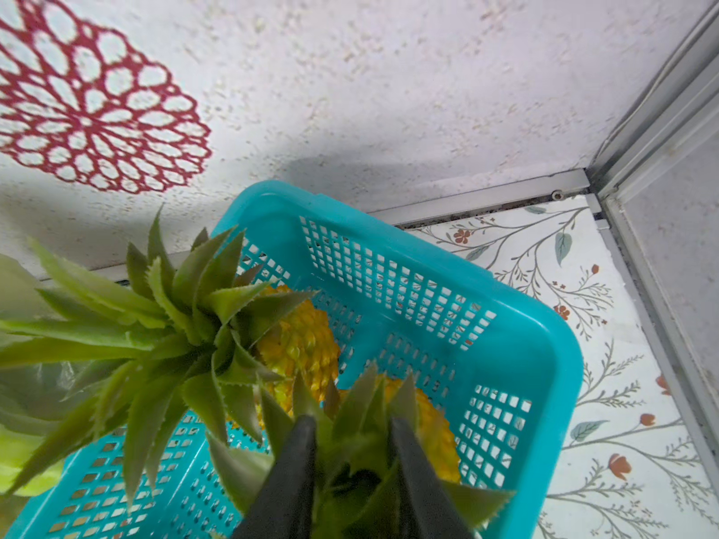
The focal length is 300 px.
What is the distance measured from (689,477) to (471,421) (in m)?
0.161

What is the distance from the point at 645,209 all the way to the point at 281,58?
37.1cm

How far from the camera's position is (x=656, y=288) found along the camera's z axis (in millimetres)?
315

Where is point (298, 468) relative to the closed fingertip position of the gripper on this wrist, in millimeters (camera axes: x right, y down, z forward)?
(-13, -5, -24)

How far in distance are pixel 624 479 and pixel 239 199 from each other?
1.202ft

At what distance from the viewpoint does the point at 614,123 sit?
0.292 meters

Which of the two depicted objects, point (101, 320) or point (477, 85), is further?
point (477, 85)

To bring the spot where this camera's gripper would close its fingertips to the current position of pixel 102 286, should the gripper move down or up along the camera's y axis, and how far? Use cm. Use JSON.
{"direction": "up", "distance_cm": 4.2}

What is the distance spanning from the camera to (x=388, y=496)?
0.236 ft

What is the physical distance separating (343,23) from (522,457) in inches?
10.15

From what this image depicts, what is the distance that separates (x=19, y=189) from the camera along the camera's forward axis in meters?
0.269

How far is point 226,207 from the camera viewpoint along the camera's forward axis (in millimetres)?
335

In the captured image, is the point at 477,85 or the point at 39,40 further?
the point at 477,85

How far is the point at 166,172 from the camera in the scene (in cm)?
27.7

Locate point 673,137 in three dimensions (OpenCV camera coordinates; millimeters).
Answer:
(269, -106, 263)

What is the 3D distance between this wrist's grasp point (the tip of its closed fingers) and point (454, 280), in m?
0.133

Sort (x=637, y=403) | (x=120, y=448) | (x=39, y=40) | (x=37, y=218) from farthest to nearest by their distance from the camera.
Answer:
(x=37, y=218)
(x=637, y=403)
(x=120, y=448)
(x=39, y=40)

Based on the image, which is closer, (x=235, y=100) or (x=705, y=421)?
(x=235, y=100)

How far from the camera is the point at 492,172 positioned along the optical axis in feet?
1.102

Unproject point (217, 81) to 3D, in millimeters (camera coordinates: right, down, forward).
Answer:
(-99, -122, 206)

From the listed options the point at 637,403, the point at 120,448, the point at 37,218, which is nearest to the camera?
the point at 120,448

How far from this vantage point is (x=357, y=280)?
0.283 meters

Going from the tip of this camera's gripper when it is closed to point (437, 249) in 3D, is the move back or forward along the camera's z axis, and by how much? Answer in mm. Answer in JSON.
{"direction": "forward", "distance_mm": 112}

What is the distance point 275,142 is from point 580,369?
0.268 m

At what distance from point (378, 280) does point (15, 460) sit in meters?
0.229

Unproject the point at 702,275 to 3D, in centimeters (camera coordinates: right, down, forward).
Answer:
(30.2, 0.5, 27.4)

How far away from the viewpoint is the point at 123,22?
0.546 feet
